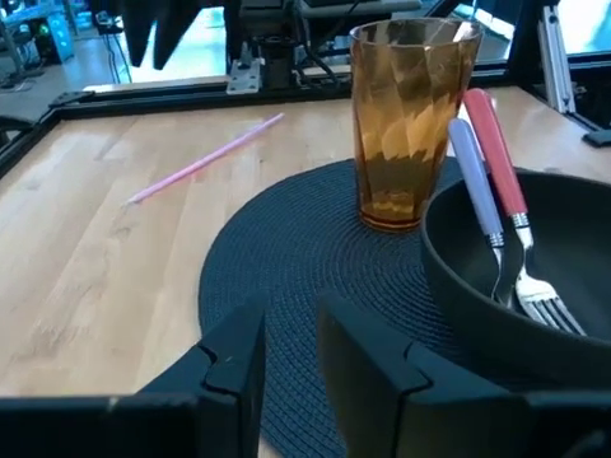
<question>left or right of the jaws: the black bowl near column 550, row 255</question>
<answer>right</answer>
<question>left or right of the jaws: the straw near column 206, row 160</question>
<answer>left</answer>
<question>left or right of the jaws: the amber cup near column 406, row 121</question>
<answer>right</answer>
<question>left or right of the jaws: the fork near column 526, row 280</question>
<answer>right</answer>
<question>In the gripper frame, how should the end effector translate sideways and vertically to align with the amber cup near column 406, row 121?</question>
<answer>10.7 cm right, then 2.9 cm up</answer>
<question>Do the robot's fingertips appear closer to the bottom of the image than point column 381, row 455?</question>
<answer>no</answer>
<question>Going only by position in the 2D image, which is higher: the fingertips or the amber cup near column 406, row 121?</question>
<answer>the amber cup near column 406, row 121</answer>
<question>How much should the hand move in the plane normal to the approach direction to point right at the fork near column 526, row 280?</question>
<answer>17.0 cm right, then 6.4 cm down</answer>
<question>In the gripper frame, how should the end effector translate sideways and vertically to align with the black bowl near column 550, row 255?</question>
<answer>20.0 cm right, then 5.6 cm down</answer>
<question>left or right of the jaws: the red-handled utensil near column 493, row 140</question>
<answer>right</answer>
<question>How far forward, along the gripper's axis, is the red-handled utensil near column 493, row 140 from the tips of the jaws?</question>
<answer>roughly 19.0 cm</answer>
